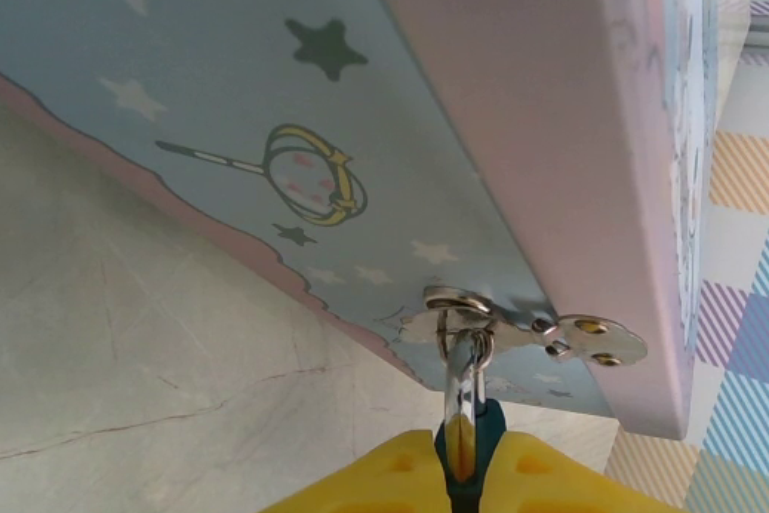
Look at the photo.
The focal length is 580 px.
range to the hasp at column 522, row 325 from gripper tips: 1 inch
